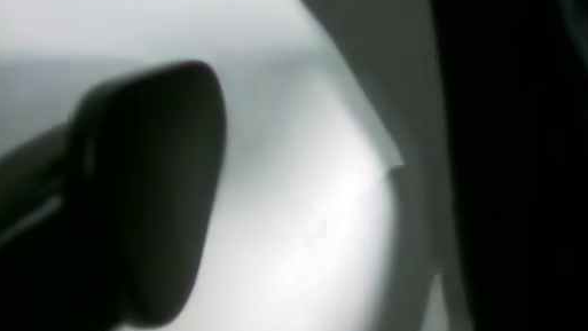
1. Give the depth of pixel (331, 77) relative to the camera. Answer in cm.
roughly 15.8cm
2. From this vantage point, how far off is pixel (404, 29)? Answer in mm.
roughly 164mm
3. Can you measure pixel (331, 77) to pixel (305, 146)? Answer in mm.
roughly 18mm
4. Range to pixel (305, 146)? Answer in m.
roughly 0.156m
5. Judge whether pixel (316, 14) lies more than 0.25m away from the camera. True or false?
false
